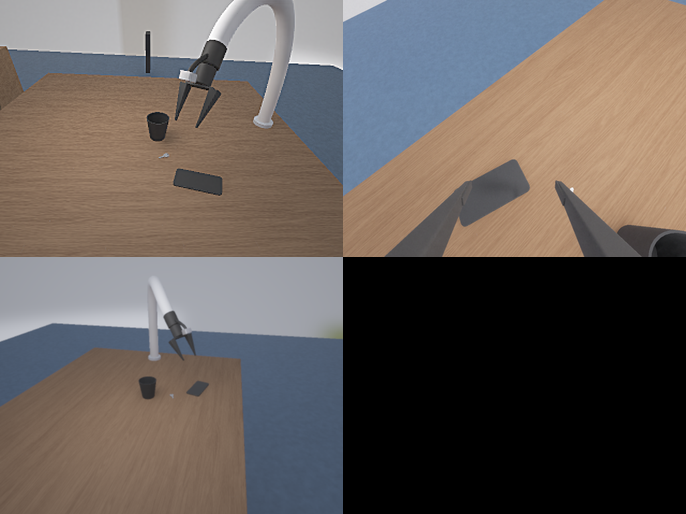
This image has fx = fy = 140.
<question>Depth reading at the phone @ column 493, row 191? A rough figure will do.</question>
<answer>approximately 29 cm</answer>
<question>what is the distance from camera to pixel column 475, row 86 minus the distance to pixel column 491, row 216
A rough figure will do.</question>
<answer>approximately 131 cm</answer>
<question>i need the depth for pixel column 667, row 212
A rough figure will do.</question>
<answer>approximately 26 cm</answer>
